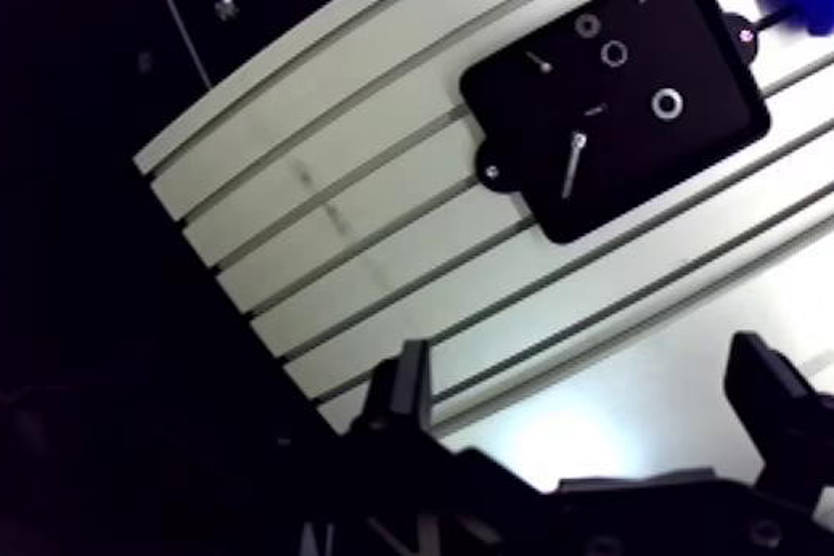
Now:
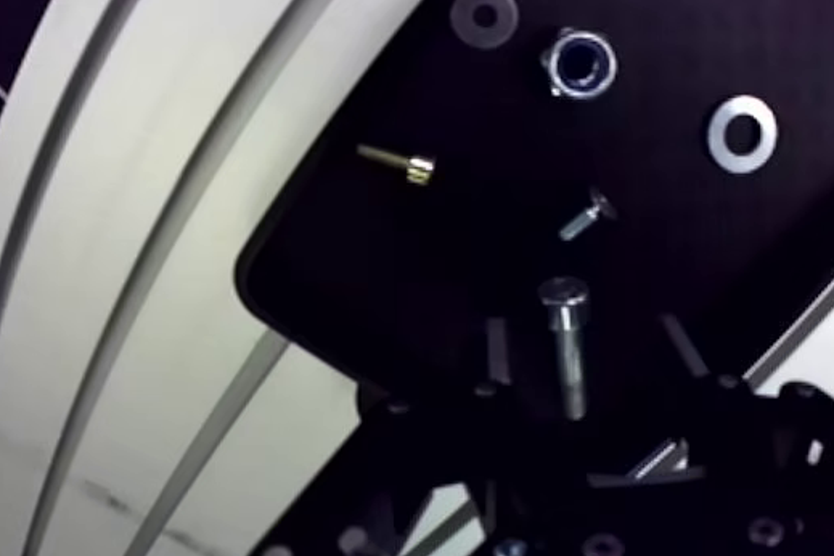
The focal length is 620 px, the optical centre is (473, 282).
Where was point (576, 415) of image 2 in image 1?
[565, 193]
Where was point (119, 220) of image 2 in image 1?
[411, 39]
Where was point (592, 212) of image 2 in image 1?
[600, 109]
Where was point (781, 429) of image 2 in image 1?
on the gripper
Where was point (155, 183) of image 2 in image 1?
[436, 32]
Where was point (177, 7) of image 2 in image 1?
out of view
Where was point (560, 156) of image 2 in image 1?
[594, 85]
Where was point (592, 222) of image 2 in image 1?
[599, 112]
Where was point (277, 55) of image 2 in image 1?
[507, 8]
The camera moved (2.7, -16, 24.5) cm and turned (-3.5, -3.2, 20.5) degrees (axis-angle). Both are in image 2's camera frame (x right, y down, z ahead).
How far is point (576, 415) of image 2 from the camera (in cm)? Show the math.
In image 1: (565, 193)
Lens distortion: small
Corrected for the turn = (565, 193) rotated by (3.5, 3.2, -20.5) degrees = (557, 120)
Disparity in y = 120 - 415 = -295 px
Pixels from centre = 120 - 282 = -162 px
Depth = (focal length × move down - pixels from centre × move ahead) / disparity = (620 × (-16) - (-162) × 24.5) / (-295) = (-9920 - (-3969)) / (-295) = -5951 / (-295) = 20.2 cm
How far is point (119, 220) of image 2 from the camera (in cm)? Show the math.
In image 1: (411, 39)
Lens distortion: too large to triangulate
Depth ≈ 17.4 cm
